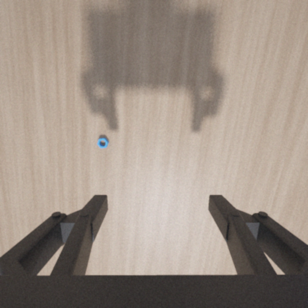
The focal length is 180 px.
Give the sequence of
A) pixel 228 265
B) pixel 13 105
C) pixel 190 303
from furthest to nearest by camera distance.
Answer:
pixel 228 265
pixel 13 105
pixel 190 303

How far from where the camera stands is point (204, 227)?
8.34 inches

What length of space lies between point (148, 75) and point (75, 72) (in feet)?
0.227

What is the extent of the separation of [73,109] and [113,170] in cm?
7.3

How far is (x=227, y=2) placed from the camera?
155 millimetres

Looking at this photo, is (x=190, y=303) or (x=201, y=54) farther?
(x=201, y=54)

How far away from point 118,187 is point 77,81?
11.5 centimetres

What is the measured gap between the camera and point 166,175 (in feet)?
0.643

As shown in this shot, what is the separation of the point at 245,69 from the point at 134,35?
0.106 metres

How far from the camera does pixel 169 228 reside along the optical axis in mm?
213

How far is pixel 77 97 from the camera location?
0.579 ft

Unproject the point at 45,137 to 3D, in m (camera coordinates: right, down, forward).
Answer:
(-0.112, -0.017, 0.187)

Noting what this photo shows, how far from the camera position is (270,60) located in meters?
0.166

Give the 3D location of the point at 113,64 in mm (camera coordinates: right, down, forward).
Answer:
(-38, -83, 169)

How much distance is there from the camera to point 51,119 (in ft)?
0.599

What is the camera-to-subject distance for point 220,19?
158 millimetres

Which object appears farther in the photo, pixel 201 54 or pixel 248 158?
pixel 248 158
